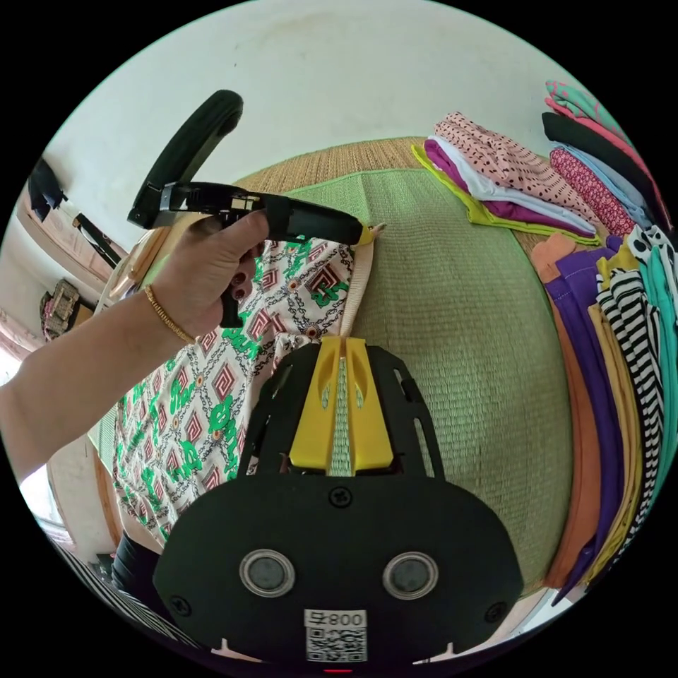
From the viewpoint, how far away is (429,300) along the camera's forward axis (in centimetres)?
22.0

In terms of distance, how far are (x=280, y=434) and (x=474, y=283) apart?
26.8cm

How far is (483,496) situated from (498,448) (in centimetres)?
5.4

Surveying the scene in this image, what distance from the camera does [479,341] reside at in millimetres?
191

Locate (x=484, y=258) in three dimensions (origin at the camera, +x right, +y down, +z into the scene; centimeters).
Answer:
(20.3, -12.1, 22.0)

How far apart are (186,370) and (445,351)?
39.8 cm

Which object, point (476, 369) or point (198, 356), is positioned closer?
point (476, 369)

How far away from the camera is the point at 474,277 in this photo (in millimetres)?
215

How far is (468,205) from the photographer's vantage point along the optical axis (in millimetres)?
237

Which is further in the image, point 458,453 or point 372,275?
point 372,275

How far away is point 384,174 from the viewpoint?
33.0cm

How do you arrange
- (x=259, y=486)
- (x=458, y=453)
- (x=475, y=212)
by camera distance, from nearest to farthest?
(x=259, y=486)
(x=458, y=453)
(x=475, y=212)

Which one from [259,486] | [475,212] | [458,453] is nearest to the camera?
[259,486]

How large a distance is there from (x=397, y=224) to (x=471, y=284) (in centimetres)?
14.9

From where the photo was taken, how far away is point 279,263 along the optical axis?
29.5 centimetres

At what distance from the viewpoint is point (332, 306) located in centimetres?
23.7

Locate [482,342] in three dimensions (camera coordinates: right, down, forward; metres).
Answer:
(0.158, -0.003, 0.189)

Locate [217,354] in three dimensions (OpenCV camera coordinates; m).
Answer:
(-0.194, 0.014, 0.275)

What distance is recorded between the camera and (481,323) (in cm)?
19.6

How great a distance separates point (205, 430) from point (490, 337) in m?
0.396

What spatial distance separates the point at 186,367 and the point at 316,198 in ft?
1.381

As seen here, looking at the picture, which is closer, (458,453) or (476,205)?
(458,453)

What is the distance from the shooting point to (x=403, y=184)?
306 mm
